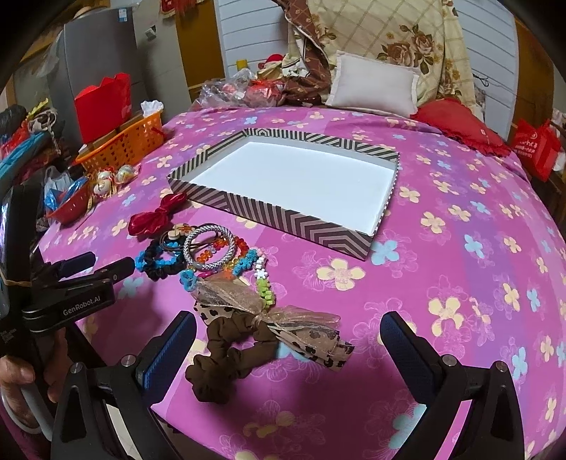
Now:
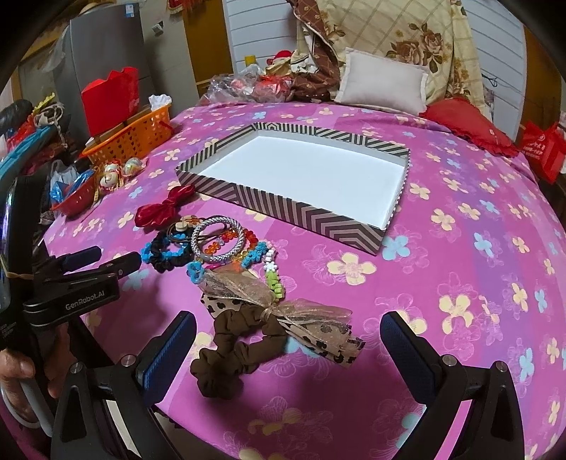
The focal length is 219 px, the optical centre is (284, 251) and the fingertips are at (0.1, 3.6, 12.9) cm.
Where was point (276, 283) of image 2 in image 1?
[266, 290]
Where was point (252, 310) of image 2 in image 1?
[243, 317]
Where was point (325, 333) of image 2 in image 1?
[314, 339]
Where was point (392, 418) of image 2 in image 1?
[384, 419]
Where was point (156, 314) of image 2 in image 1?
[152, 319]
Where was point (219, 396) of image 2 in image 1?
[214, 401]
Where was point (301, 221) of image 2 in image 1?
[291, 228]
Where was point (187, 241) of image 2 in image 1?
[179, 250]
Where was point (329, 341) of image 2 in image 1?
[317, 347]
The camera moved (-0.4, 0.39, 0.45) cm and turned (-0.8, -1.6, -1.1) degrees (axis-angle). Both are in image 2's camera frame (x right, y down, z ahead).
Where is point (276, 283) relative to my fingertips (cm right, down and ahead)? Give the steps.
In image 1: (266, 290)
Lens distortion: small
With the camera's turn undone = (266, 290) rotated by (0.8, 1.6, 1.1) degrees = (271, 286)
Shift in x = 271 - 276 = -5 px, too small to triangulate
Estimated depth ~ 18.7 cm
Right of the camera = (x - centre x) * depth / focal length = (276 - 284) * 18.7 / 219 = -0.7 cm
Down from the camera = (y - centre y) * depth / focal length = (283 - 251) * 18.7 / 219 = 2.7 cm
Offset = (right, down, depth) - fingertips = (-0.7, 2.7, 18.7) - (0.1, 3.6, 12.9) = (-0.8, -0.9, 5.8) cm
Is that point where the fingertips would close? no
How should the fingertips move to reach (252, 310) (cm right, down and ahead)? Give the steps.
In image 1: (243, 317)
Lens distortion: small
With the camera's turn undone = (243, 317) rotated by (0.8, 1.6, 1.1) degrees = (248, 313)
Shift in x = 248 - 252 = -4 px, too small to triangulate
Estimated depth ~ 16.1 cm
Right of the camera ~ -2.4 cm
Down from the camera ~ 4.5 cm
Offset = (right, down, depth) - fingertips = (-2.4, 4.5, 16.1) - (0.1, 3.6, 12.9) = (-2.5, 0.9, 3.2) cm
Is that point where the fingertips would close? no
